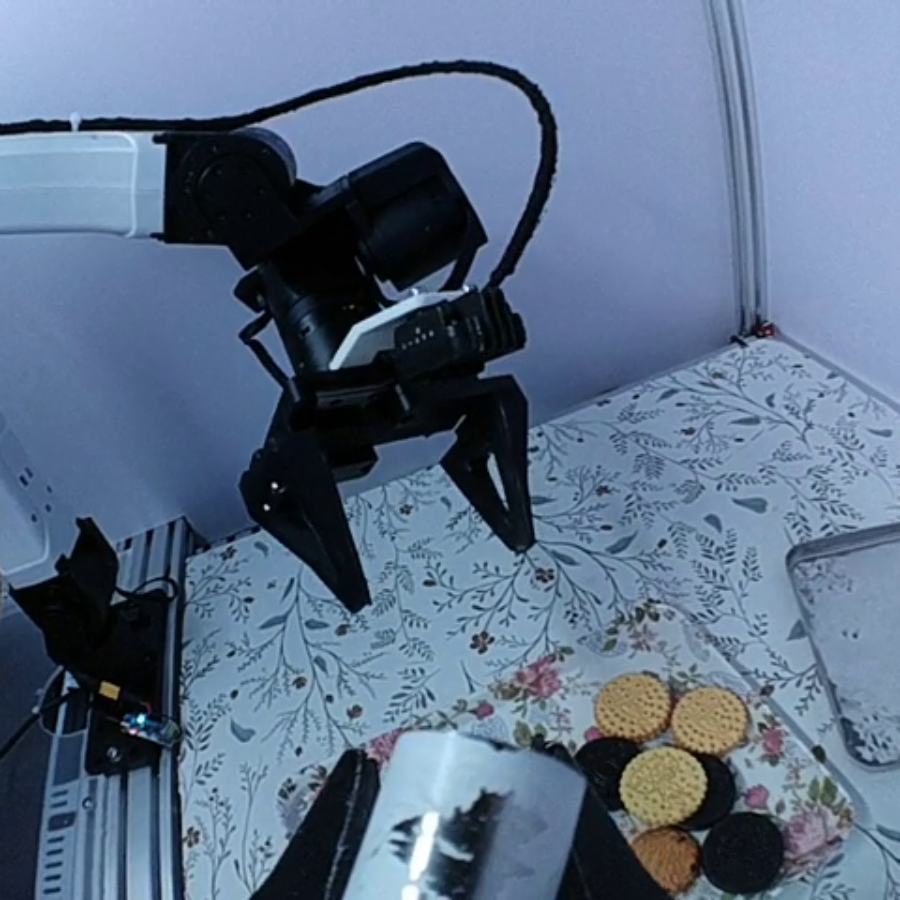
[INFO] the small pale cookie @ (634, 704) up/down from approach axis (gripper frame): 20.8 centimeters down
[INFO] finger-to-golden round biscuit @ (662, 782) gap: 27.3 centimeters
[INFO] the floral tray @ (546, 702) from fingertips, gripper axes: 6.5 centimeters right; 23.0 centimeters down; 22.1 centimeters forward
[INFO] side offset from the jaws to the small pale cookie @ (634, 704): 11.5 centimeters right
